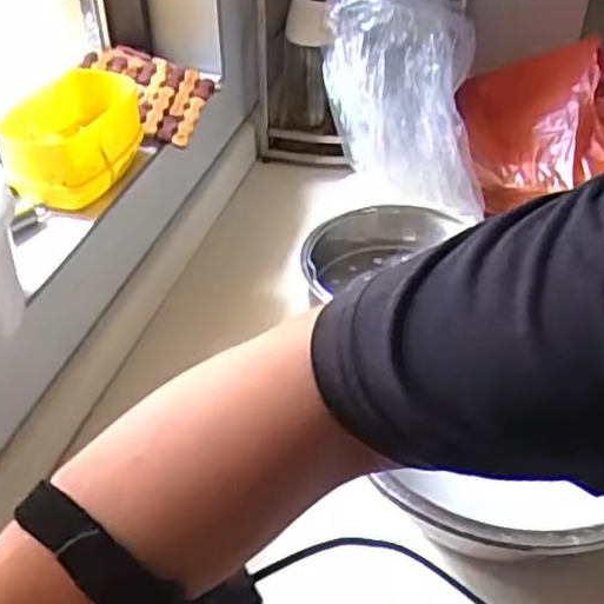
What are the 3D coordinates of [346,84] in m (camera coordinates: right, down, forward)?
(0.052, -0.250, 0.885)

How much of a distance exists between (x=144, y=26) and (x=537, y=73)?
0.505 m

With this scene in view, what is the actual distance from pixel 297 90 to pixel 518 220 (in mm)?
804

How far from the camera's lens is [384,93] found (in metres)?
0.873

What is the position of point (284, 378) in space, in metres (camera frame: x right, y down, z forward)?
(-0.007, 0.030, 0.299)

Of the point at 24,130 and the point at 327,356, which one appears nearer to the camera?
the point at 327,356

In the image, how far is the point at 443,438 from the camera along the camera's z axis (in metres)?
0.283

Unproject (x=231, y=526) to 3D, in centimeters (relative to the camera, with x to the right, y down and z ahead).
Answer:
(-2.9, 9.3, 31.2)

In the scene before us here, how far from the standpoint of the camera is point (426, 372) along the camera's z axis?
0.894 feet

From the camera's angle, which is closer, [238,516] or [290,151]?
[238,516]

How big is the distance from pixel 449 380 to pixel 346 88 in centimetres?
67.5

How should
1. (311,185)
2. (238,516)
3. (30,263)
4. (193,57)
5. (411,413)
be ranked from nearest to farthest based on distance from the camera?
1. (411,413)
2. (238,516)
3. (30,263)
4. (311,185)
5. (193,57)

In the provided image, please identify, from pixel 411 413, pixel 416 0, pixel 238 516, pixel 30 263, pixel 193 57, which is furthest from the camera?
pixel 193 57

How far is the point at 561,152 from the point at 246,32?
40.3 cm

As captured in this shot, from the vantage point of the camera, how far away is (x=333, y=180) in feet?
3.302

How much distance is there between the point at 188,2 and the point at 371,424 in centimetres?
83.9

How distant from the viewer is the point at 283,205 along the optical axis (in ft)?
3.339

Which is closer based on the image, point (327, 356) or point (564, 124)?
point (327, 356)

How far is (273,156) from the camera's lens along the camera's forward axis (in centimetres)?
104.5

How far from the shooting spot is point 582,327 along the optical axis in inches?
10.06

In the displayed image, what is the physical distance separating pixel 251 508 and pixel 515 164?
0.714 meters

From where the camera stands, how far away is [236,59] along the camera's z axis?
959 mm

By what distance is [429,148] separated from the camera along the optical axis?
0.890m
